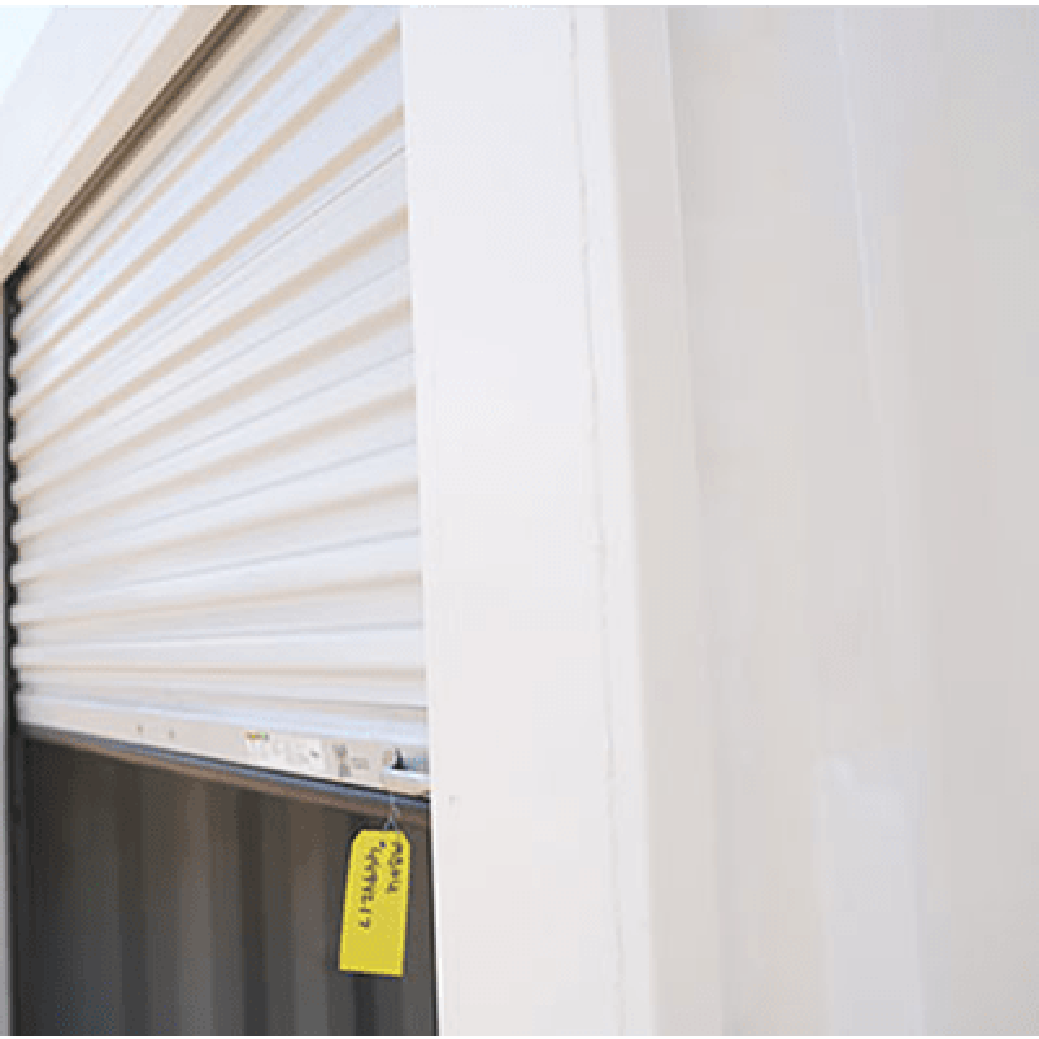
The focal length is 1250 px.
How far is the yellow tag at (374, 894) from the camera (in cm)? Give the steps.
Opposite edges: (382, 829), (370, 976)
Physical size ≈ 16.4 cm
Apparent size = √((382 - 370)² + (976 - 829)²) = 147 px
Depth = focal length · physical size / apparent size = 1250 · 16.4 / 147 = 139.5 cm
